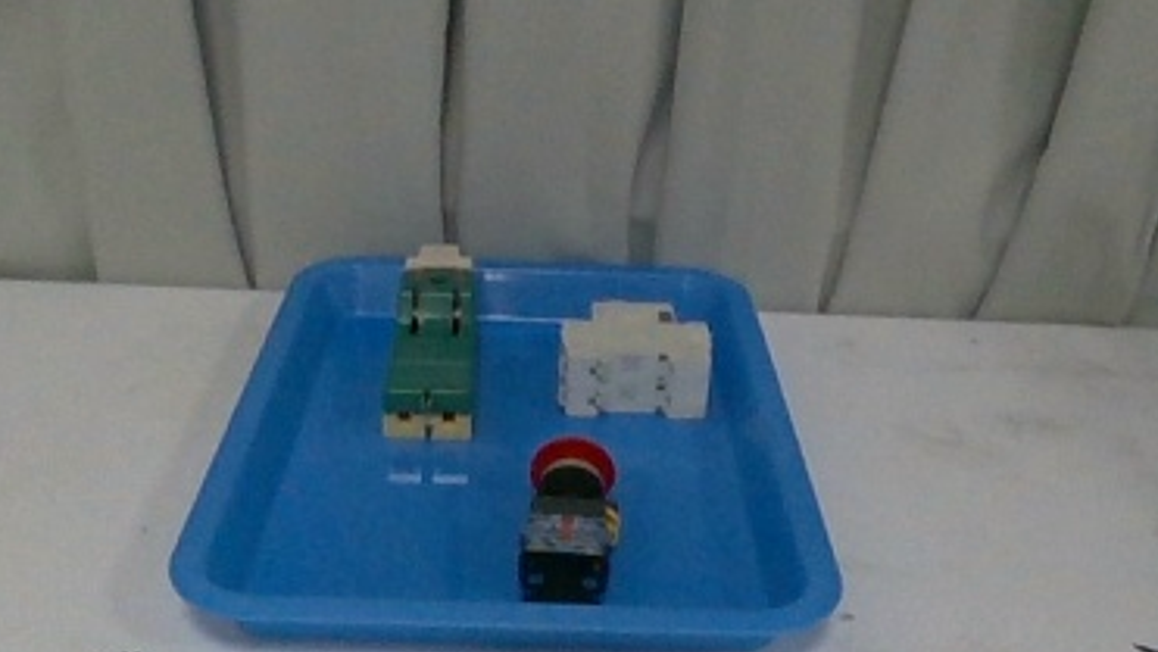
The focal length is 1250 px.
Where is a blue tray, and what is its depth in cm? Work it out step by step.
Position in the image: (332, 531)
Endpoints: (220, 446), (803, 464)
Apparent size = sqrt((803 - 220)**2 + (464 - 446)**2) = 583 px
Real size ~ 25.8 cm
Distance from the camera = focal length * real size / apparent size = 1250 * 25.8 / 583 = 55.3 cm
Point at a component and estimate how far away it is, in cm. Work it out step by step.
Position in the image: (632, 360)
Endpoints: (563, 360), (710, 360)
Apparent size = 710 - 563 = 147 px
Real size ~ 7.4 cm
Distance from the camera = focal length * real size / apparent size = 1250 * 7.4 / 147 = 62.9 cm
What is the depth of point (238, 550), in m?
0.514
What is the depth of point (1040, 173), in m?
0.681
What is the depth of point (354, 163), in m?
0.694
